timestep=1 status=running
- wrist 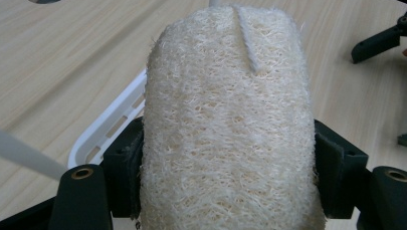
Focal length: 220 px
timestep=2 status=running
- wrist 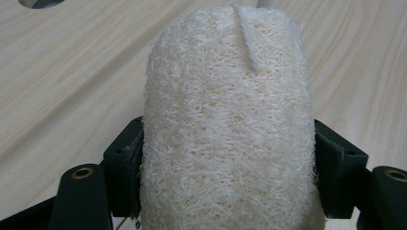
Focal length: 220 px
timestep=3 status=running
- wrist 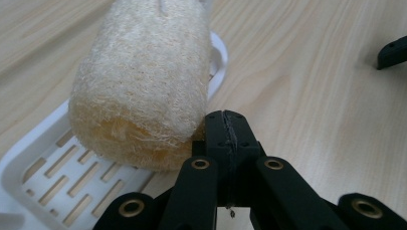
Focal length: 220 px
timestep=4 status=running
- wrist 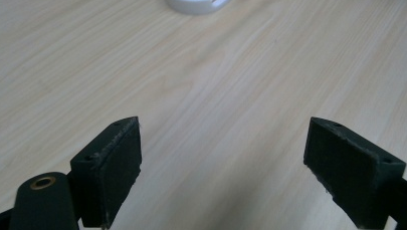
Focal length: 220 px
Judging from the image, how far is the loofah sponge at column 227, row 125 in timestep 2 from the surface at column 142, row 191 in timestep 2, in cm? around 3.5 centimeters
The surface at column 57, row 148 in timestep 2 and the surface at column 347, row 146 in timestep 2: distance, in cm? around 15.8 centimeters
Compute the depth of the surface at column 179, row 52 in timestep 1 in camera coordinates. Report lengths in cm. around 7.4 centimeters
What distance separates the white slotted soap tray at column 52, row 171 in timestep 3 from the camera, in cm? around 12.5 centimeters
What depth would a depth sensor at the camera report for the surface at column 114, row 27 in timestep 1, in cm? around 23.5 centimeters
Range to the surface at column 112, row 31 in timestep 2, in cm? around 18.7 centimeters
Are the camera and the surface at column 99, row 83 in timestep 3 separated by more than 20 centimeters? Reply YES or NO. NO
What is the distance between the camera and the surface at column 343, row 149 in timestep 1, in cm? around 7.0 centimeters
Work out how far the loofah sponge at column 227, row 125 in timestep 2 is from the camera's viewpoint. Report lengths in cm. around 6.4 centimeters
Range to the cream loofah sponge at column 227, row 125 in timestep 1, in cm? around 6.4 centimeters
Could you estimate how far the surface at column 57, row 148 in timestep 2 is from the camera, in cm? around 14.0 centimeters
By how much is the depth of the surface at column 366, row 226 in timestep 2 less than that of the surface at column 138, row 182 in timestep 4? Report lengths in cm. 7.2 centimeters
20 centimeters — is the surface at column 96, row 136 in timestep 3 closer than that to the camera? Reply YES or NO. YES
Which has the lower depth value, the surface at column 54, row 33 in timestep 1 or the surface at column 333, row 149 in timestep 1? the surface at column 333, row 149 in timestep 1
